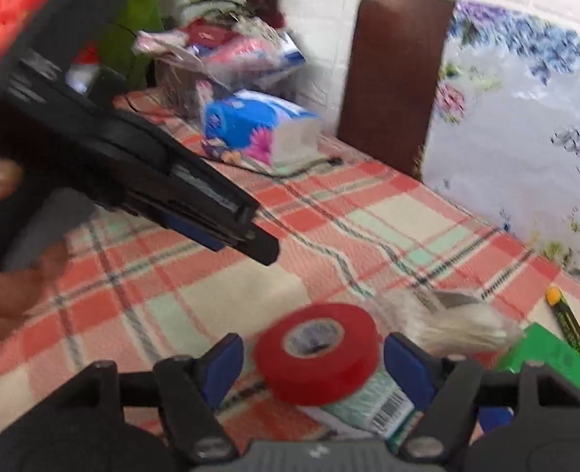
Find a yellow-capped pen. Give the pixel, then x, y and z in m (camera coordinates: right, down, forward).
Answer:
(568, 318), at (0.226, 0.065, 0.222)

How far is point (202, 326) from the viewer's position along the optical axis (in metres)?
0.23

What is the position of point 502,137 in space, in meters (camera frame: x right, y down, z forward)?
(0.232, -0.113, 0.338)

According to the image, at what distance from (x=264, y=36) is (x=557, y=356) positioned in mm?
554

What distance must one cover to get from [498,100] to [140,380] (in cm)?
40.6

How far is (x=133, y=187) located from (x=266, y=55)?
0.43 metres

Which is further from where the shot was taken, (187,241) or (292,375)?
(187,241)

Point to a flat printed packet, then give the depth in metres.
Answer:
[369,410], 0.162 metres

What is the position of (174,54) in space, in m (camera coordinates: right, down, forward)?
(-0.185, -0.284, 0.492)

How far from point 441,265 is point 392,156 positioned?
230 mm

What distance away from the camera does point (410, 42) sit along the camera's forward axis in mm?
393

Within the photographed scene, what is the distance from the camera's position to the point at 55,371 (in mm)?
181

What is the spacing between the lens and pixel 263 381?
0.20 metres

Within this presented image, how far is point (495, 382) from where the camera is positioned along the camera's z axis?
75 millimetres

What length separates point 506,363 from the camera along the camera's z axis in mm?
170

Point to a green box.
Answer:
(550, 356)

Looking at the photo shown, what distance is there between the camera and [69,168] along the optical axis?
11.5 centimetres

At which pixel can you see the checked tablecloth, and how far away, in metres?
(194,291), 0.253 metres

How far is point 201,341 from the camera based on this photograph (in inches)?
8.49

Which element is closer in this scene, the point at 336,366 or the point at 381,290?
the point at 336,366

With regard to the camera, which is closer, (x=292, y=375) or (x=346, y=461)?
(x=346, y=461)
